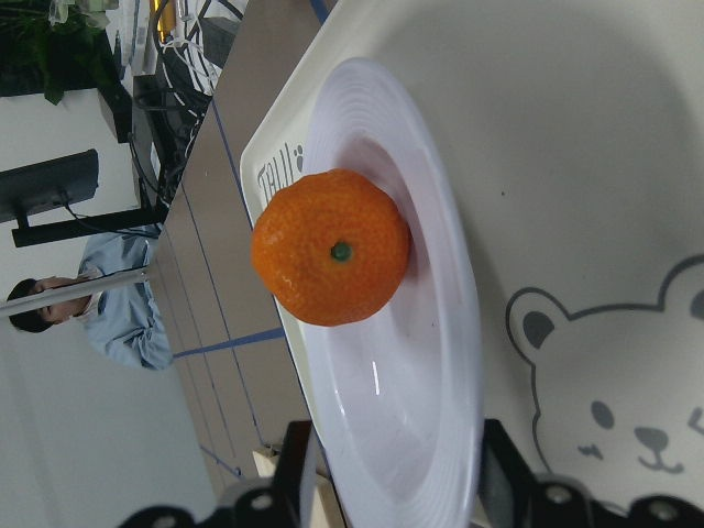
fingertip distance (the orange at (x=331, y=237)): 8.9 centimeters.
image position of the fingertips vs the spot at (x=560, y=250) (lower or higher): Lower.
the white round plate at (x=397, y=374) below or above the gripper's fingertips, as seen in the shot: Above.
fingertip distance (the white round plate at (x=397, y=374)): 12.0 centimeters.
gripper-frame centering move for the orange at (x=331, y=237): Left: 2.2 centimeters, then up: 6.5 centimeters.
